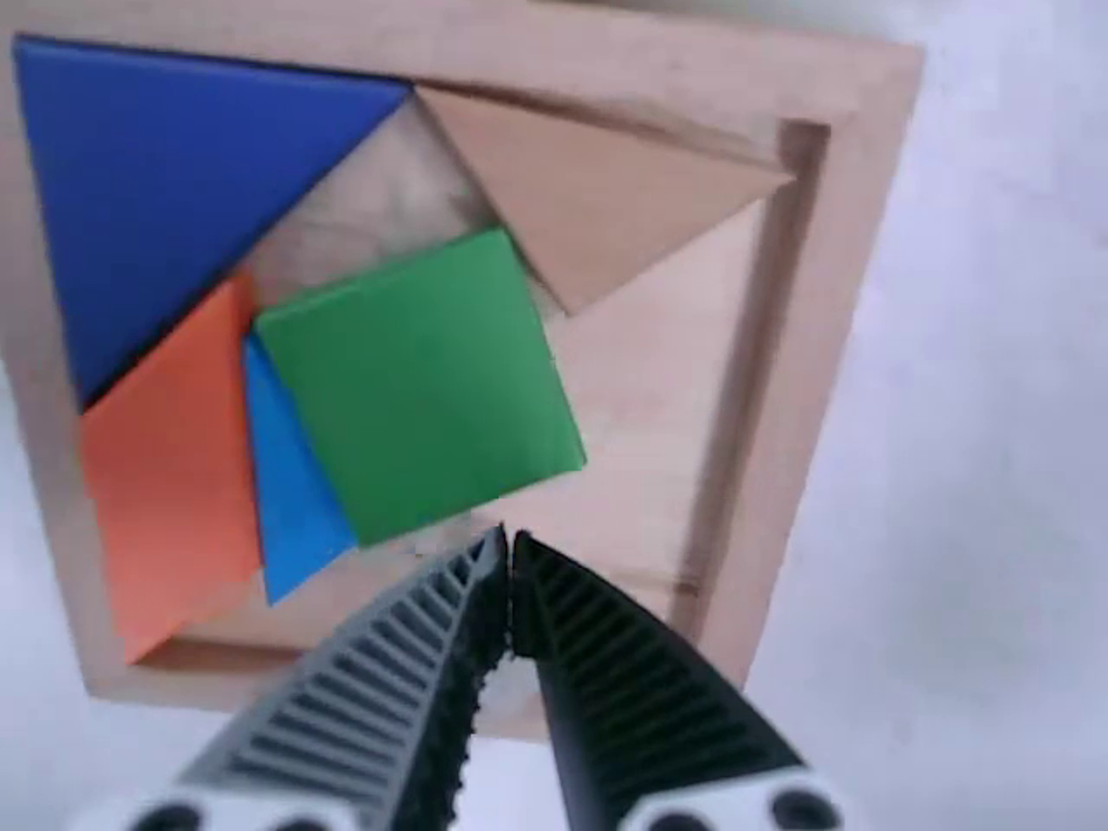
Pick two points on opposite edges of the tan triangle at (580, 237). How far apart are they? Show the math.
Physical span ≈ 2.4 cm
Edges: (564, 311), (606, 127)
Span in pixels = √((606 − 564)² + (311 − 127)²) = 189 px
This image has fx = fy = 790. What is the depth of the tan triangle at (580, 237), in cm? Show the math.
Distance = focal length × physical span / span in pixels = 790 × 2.4 / 189 = 10.0 cm
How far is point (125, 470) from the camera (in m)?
0.120
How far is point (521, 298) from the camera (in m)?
0.104
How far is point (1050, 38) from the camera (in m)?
0.097
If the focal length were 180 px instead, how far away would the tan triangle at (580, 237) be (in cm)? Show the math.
Distance = focal length × physical span / span in pixels = 180 × 2.4 / 189 = 2.3 cm
